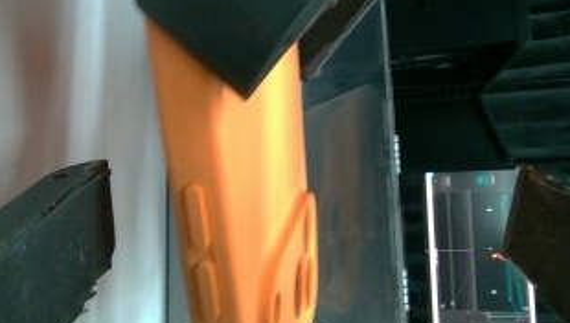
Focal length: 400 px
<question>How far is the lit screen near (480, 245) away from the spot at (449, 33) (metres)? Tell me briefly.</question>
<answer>~0.73m</answer>
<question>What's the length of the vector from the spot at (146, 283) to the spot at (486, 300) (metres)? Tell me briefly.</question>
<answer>The distance is about 1.53m.</answer>
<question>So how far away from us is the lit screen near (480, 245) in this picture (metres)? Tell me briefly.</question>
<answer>It's roughly 1.42m from the lens.</answer>
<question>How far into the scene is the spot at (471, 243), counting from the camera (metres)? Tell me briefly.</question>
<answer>The spot at (471, 243) sits about 1.43m away.</answer>
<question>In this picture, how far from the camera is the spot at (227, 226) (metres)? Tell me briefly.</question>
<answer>The spot at (227, 226) sits about 0.06m away.</answer>
